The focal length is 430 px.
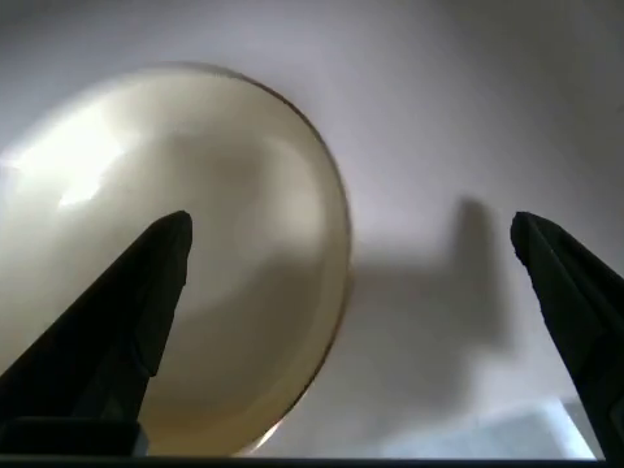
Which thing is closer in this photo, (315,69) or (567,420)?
(567,420)

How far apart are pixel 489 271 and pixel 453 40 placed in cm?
11.0

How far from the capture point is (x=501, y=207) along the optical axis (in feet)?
0.576

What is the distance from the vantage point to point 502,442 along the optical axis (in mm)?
156

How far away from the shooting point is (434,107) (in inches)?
7.61

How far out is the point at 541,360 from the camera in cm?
15.9

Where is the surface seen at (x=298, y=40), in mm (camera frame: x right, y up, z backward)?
(-6, 95, -207)

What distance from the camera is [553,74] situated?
7.20 inches

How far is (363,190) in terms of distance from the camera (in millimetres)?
191

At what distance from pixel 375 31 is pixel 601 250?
0.462 ft

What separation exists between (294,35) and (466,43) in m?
0.082

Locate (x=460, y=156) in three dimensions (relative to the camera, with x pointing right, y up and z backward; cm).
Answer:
(6.6, 3.4, -18.6)

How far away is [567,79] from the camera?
181 millimetres

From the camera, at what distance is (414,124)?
0.193m

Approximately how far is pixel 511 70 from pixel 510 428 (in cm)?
15.1
